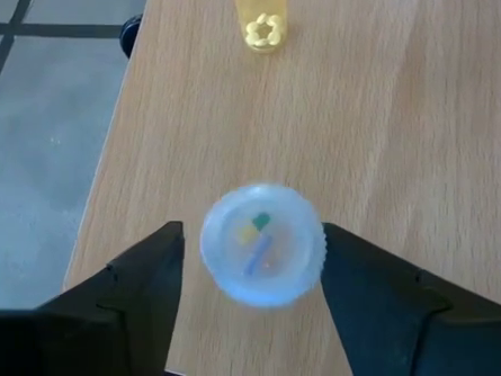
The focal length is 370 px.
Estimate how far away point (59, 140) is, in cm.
141.6
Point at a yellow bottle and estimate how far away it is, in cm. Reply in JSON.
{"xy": [259, 5], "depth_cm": 15.2}
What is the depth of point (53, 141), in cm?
141.9
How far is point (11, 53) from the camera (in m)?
1.61
